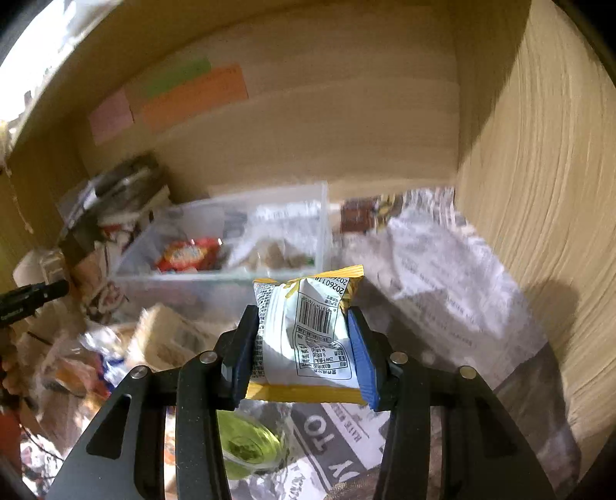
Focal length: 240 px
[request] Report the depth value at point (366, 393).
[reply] About 0.070 m from the camera.
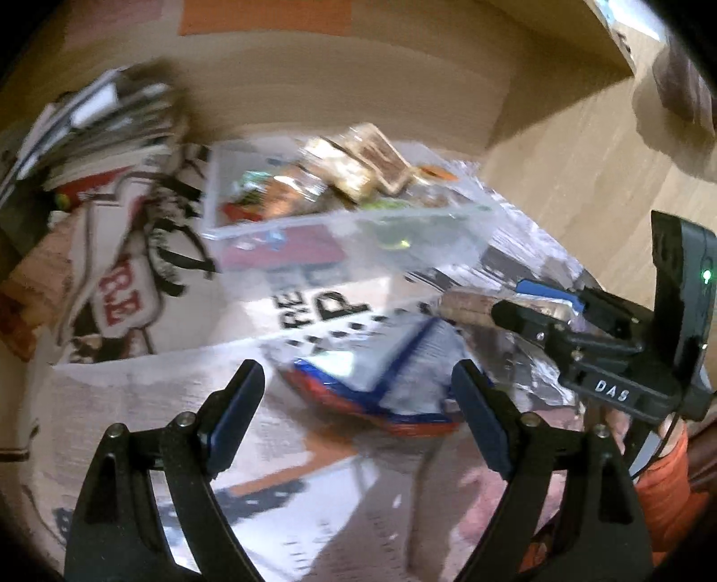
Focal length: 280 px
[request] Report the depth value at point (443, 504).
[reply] About 0.121 m from the camera.
